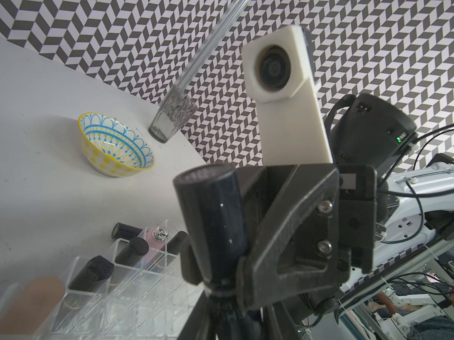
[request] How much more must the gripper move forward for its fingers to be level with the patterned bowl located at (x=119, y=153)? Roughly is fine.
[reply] Looks like 0.29 m.
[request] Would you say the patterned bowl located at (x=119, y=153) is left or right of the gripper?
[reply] Left, no doubt.
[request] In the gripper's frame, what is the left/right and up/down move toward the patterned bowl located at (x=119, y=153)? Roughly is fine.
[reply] It's 0.22 m left and 0.03 m down.
